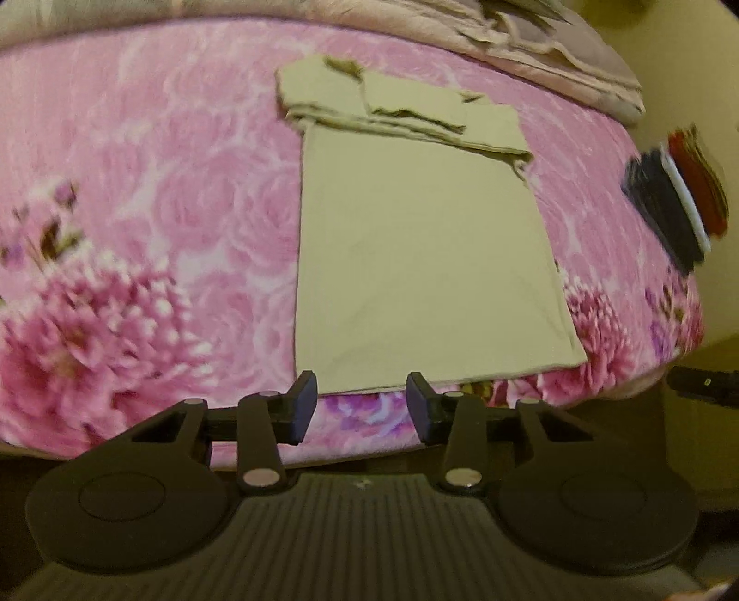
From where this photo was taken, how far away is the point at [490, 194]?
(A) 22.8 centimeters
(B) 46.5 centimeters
B
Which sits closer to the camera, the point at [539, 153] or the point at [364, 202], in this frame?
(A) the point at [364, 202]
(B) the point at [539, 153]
A
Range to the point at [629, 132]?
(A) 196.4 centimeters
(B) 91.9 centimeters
B
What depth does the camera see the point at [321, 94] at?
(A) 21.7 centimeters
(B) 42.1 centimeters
B
